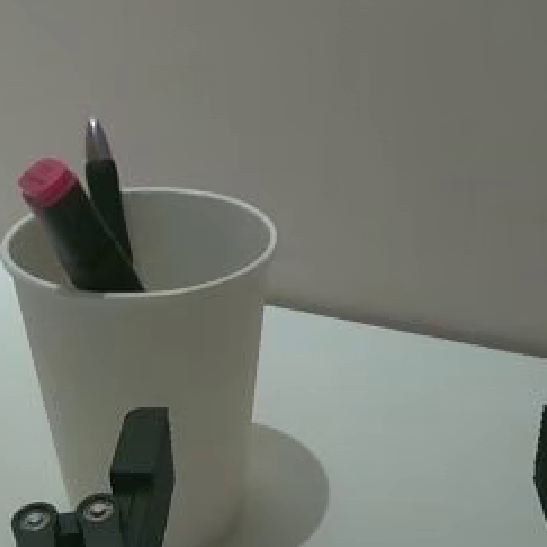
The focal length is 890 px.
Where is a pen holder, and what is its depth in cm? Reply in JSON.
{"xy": [176, 345], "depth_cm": 26.5}
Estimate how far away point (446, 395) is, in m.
0.414
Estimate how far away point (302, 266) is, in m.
0.481
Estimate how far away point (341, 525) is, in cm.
33.1
